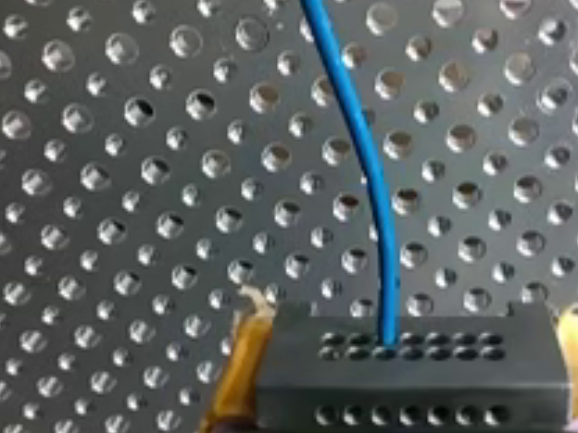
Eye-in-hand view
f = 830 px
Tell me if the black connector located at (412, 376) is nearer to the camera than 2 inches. no
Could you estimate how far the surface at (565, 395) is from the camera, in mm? about 101 millimeters
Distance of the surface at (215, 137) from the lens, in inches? about 10.8 inches
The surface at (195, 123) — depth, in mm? about 273 millimeters
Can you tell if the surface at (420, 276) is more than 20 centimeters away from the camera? yes
